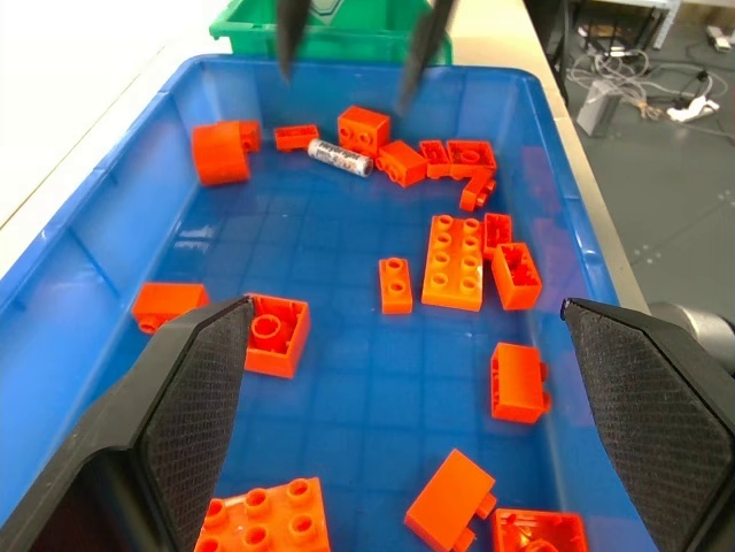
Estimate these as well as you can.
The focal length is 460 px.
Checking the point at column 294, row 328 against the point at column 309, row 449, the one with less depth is the point at column 309, row 449.
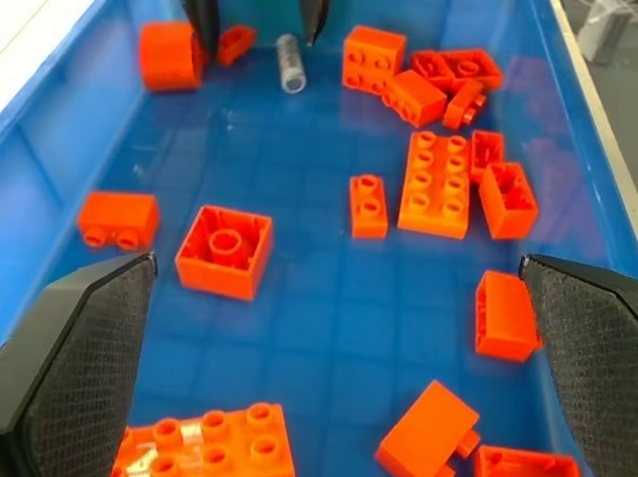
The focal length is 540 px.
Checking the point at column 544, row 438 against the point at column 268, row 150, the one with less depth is the point at column 544, row 438.
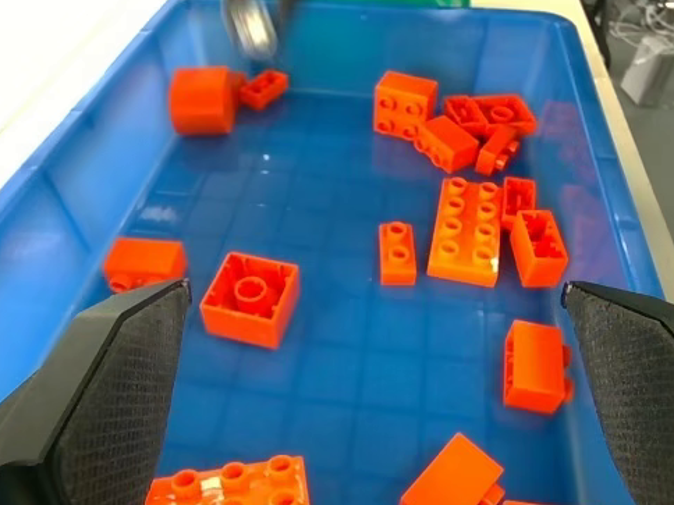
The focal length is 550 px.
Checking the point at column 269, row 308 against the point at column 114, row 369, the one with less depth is the point at column 114, row 369.
